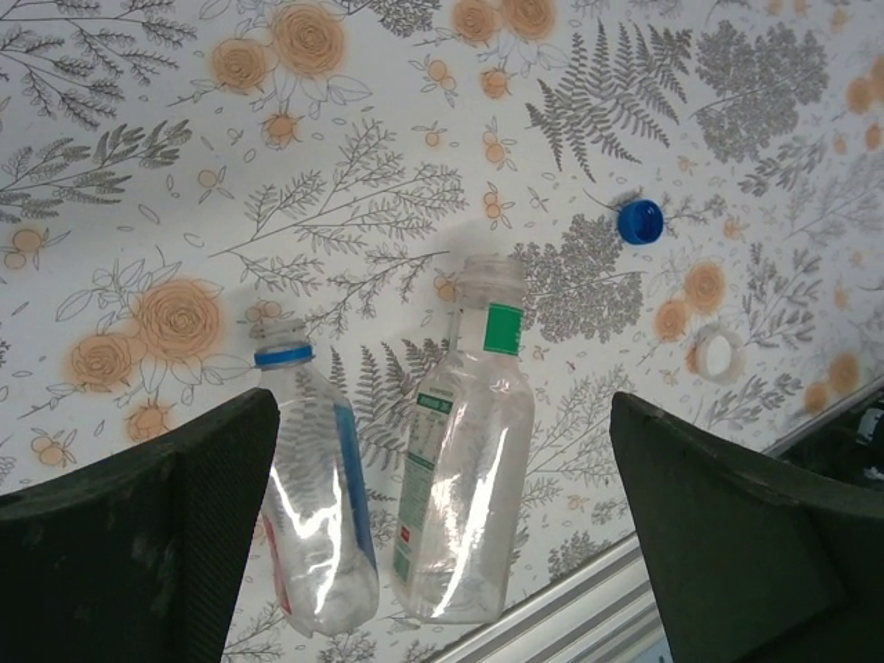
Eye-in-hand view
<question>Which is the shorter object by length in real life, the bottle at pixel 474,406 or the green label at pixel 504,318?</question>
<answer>the green label</answer>
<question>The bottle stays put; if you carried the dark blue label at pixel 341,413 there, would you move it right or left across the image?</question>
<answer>right</answer>
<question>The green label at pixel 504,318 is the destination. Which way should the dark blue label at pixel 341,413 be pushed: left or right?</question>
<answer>right</answer>
